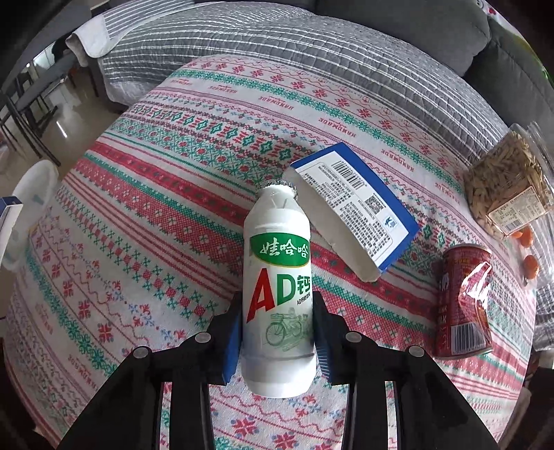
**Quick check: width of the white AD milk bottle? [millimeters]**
33 millimeters.

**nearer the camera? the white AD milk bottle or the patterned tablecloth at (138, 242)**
The white AD milk bottle.

